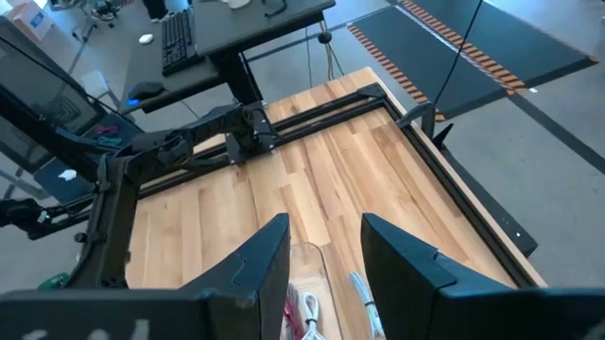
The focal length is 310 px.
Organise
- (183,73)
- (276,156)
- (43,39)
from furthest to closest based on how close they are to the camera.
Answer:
1. (43,39)
2. (183,73)
3. (276,156)

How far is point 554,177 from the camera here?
1470 mm

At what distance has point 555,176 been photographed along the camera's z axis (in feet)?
4.822

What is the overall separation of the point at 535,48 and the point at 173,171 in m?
2.428

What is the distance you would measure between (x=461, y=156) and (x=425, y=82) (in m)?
0.703

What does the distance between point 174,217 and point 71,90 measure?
4.453 feet

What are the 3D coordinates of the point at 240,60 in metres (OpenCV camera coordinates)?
(-0.197, -0.374, 1.029)

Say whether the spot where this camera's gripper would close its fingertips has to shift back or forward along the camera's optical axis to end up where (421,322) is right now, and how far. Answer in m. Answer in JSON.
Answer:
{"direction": "back", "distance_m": 0.043}

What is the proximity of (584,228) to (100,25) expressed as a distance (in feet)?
18.437

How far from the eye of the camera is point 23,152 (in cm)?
148.4

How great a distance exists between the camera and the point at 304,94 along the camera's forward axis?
36.37 inches

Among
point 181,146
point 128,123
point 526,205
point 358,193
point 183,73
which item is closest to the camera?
point 181,146

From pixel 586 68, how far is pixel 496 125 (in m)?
0.701

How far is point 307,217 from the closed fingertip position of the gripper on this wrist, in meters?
0.561

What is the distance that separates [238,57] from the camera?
101.6cm

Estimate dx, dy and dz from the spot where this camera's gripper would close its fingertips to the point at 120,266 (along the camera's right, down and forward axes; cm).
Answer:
(-23.2, 9.8, 27.1)

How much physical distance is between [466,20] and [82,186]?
288.8 centimetres

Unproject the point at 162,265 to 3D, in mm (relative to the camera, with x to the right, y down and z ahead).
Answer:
(-305, 206, 682)

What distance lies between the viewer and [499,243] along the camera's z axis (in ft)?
1.721

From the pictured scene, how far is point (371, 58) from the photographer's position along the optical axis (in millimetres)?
2463

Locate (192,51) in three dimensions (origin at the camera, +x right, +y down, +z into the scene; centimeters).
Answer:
(-37.5, -42.5, 107.6)

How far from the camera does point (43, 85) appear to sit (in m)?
1.546

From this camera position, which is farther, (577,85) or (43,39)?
(43,39)

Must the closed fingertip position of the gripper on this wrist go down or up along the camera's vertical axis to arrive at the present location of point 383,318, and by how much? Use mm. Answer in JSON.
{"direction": "down", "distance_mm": 23}

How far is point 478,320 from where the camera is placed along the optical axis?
0.049 m

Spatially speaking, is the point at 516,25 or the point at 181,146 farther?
the point at 516,25

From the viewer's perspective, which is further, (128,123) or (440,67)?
(440,67)
